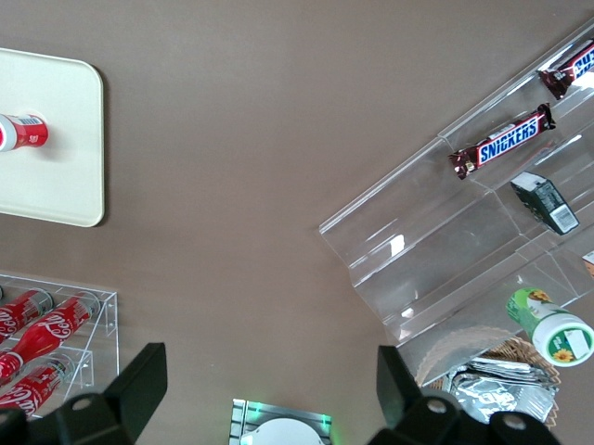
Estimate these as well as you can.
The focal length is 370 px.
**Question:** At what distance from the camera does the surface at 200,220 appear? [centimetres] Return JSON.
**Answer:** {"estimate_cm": 61}

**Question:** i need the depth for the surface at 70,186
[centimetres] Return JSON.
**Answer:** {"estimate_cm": 61}

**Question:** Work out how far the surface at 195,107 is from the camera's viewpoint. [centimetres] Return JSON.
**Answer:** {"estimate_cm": 56}

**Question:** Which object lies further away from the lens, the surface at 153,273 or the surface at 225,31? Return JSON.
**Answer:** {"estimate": "surface at 153,273"}

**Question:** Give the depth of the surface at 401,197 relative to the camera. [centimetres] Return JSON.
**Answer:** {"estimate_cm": 58}

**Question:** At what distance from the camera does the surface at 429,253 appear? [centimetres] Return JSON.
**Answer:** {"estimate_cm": 60}

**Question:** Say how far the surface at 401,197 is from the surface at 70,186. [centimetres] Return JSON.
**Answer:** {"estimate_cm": 54}

